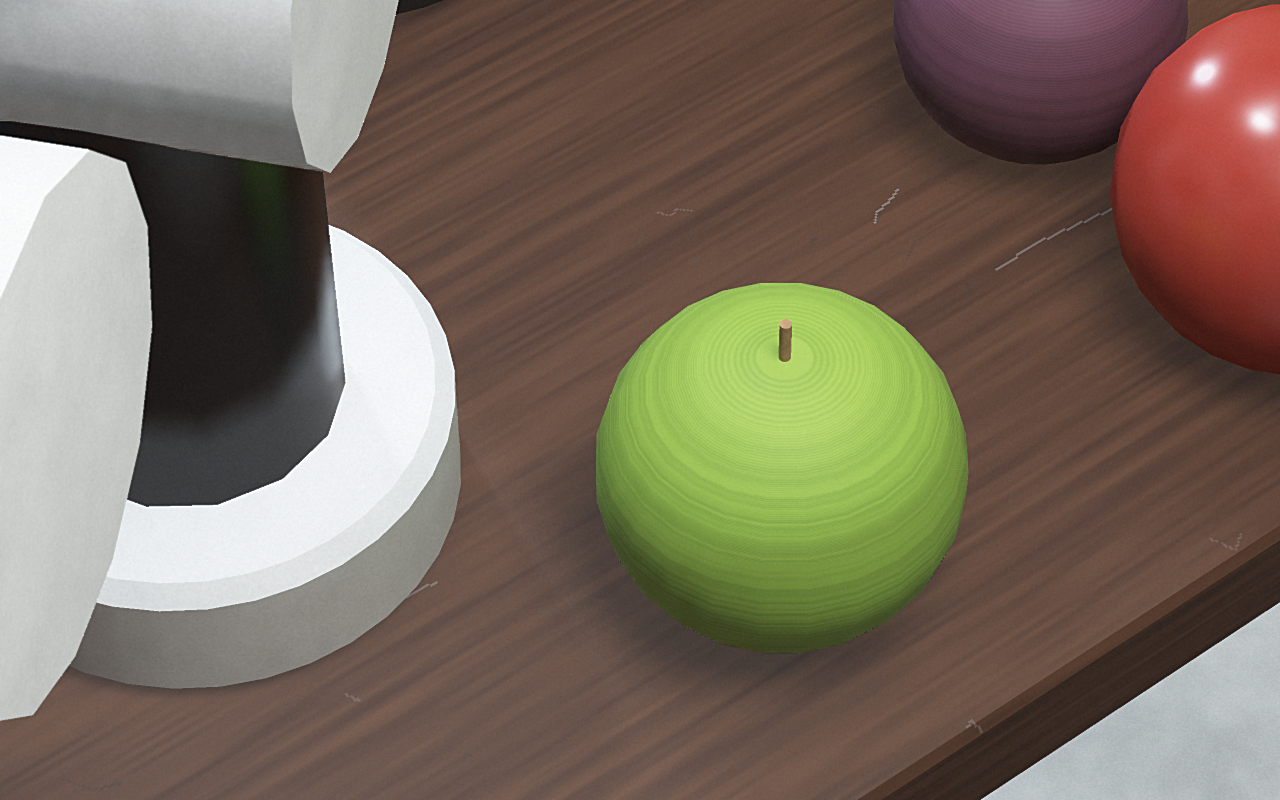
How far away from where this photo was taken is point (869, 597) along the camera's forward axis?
0.75 meters

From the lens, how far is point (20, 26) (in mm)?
651

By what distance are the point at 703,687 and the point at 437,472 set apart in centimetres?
7.1

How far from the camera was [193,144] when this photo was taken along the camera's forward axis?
669 mm

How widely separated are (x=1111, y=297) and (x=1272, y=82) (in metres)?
0.08

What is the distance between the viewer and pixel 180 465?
2.485 ft

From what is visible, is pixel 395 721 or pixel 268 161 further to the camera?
pixel 395 721

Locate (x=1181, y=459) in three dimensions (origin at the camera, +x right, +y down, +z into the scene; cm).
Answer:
(11.7, 1.3, 81.8)

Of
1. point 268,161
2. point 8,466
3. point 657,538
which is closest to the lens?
point 8,466

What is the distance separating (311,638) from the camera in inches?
30.50

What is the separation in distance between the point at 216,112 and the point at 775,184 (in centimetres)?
23.8

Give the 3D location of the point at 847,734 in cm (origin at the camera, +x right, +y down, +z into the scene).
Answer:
(4.3, 6.9, 77.3)

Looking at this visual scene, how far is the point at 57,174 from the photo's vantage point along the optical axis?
0.53 meters

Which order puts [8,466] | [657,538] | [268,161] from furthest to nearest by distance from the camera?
[657,538] → [268,161] → [8,466]

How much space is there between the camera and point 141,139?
678 millimetres

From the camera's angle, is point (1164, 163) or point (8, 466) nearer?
point (8, 466)

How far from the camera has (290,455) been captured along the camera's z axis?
770mm

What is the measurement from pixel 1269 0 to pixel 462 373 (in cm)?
22.3

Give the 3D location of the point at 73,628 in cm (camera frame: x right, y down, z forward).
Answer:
(-8.5, 3.4, 56.8)

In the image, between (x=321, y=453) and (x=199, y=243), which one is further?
(x=321, y=453)

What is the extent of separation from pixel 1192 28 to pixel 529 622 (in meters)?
0.23

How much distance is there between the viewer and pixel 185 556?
0.76 m

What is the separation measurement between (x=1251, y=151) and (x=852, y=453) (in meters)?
0.11
